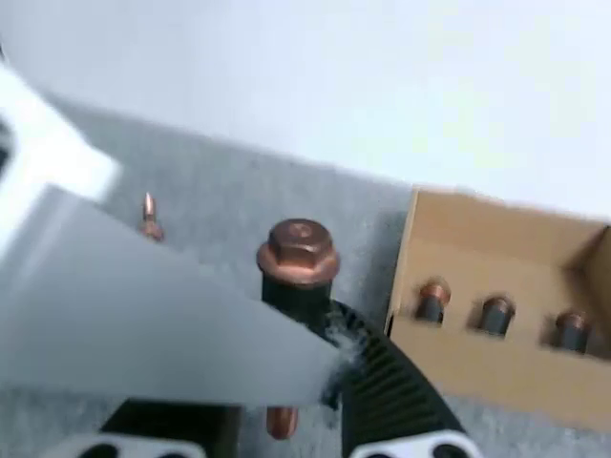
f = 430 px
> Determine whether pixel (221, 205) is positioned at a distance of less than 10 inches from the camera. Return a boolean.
false
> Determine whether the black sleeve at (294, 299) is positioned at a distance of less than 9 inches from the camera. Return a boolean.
true
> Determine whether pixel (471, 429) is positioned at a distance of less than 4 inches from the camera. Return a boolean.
false
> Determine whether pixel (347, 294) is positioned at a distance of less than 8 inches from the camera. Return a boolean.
false
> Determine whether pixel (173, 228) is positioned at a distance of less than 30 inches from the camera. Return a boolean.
true
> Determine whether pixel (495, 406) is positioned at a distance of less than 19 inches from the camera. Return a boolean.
true
